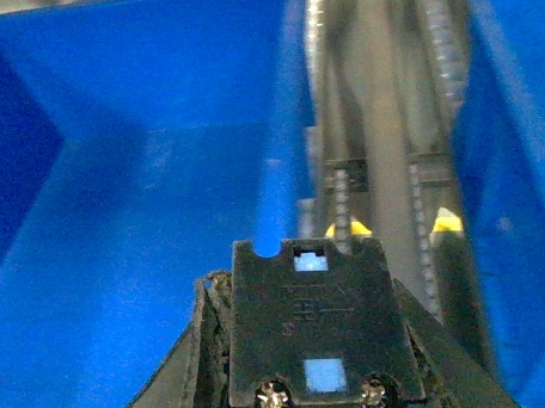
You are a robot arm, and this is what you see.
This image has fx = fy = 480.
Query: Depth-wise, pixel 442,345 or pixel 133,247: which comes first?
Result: pixel 442,345
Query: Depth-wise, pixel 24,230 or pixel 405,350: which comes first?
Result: pixel 405,350
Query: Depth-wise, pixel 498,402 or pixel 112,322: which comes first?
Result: pixel 498,402
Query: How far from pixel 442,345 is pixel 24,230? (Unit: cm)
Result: 54.5
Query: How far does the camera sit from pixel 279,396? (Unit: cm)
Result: 7.3
